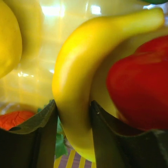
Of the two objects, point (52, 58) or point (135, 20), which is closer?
point (135, 20)

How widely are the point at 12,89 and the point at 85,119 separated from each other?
0.10 metres

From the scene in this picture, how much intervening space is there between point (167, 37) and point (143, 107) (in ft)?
0.17

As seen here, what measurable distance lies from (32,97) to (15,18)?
9.0 cm

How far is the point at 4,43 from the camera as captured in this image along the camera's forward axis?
103 millimetres

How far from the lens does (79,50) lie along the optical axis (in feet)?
0.31

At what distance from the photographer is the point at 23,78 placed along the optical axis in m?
0.16

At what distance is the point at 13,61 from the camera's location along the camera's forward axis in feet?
0.38

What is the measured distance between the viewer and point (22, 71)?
6.00 inches

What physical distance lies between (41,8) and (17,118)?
116 mm

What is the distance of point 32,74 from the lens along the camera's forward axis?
0.497 feet

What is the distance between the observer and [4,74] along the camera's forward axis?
0.398 ft

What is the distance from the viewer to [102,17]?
97mm

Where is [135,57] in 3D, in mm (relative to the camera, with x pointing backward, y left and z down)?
(-87, -32, -16)

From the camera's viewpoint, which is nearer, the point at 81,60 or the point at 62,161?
the point at 81,60

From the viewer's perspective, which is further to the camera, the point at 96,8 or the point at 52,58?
the point at 52,58

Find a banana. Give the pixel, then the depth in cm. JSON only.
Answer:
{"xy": [76, 80], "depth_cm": 10.3}

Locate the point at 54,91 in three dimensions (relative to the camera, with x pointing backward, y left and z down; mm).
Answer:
(-112, 25, 6)
